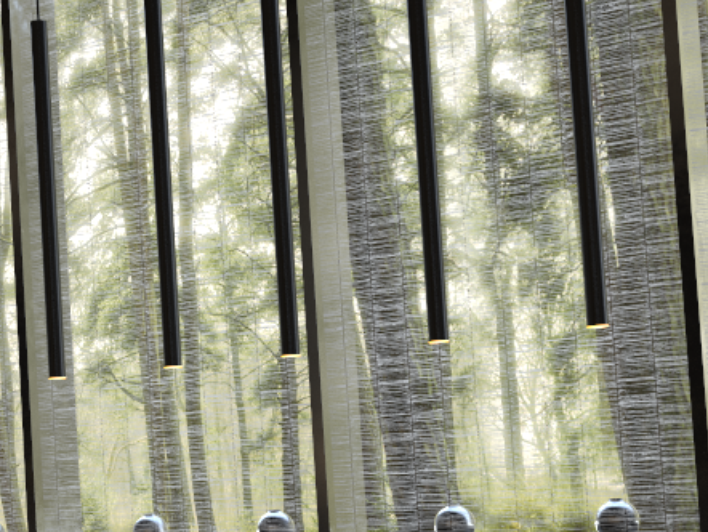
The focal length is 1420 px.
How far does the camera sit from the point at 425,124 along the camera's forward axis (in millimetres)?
4299

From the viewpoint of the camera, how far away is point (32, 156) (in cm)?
660

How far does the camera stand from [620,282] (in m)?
18.5

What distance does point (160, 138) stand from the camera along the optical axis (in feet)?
15.5

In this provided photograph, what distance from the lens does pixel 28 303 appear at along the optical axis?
253 inches

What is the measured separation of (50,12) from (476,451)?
308 cm

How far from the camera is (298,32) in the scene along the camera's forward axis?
19.3ft

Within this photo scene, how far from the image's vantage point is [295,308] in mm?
4463

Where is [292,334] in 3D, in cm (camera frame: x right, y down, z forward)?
(-19, 21, 444)

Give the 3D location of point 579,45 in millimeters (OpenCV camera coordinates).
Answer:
(623, -611, 4107)

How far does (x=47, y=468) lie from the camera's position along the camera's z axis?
6.40 m

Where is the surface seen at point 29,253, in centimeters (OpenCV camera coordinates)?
(-150, -6, 649)

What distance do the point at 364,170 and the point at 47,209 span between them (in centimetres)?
141

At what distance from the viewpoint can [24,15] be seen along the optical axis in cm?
668

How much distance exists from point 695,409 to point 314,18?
2.27 meters
